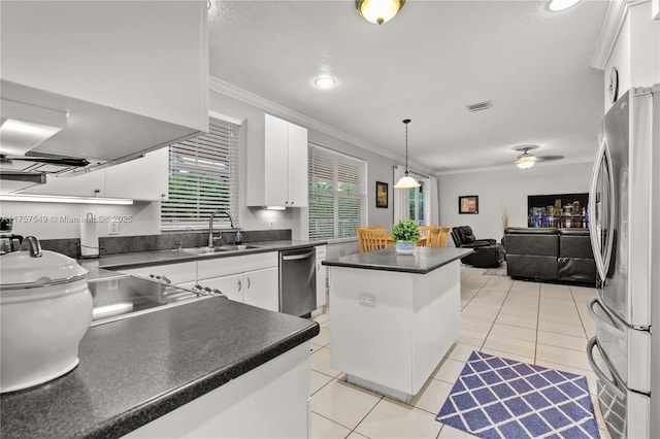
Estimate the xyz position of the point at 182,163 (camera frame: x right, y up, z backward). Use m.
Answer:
(-1.46, 0.56, -3.11)

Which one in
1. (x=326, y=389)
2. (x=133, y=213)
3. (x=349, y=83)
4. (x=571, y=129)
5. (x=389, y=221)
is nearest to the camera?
(x=326, y=389)

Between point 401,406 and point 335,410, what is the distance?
16.7 inches

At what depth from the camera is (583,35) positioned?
254 centimetres

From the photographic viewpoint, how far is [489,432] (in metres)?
1.76

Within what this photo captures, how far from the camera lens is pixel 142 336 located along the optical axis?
0.81m

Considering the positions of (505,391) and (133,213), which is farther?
(133,213)

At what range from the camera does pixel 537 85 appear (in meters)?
3.47

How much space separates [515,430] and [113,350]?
206cm

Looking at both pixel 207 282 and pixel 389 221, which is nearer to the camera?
pixel 207 282

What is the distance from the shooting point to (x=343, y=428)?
181cm

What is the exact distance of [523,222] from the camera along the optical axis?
28.2 feet

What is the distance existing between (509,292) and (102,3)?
5.52 m

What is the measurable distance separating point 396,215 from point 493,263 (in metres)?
2.40

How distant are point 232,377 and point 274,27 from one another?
8.22ft

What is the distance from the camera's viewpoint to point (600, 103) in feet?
13.3

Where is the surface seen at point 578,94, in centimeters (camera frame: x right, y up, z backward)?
(295, 149, -374)

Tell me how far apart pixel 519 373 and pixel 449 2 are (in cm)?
273

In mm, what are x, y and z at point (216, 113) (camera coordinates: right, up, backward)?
(-1196, 1110, -3305)

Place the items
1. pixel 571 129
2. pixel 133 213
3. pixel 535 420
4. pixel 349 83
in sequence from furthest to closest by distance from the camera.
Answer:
1. pixel 571 129
2. pixel 349 83
3. pixel 133 213
4. pixel 535 420

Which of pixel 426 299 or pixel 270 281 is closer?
pixel 426 299

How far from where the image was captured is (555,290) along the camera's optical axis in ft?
16.1

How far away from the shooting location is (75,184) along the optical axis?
7.16 feet
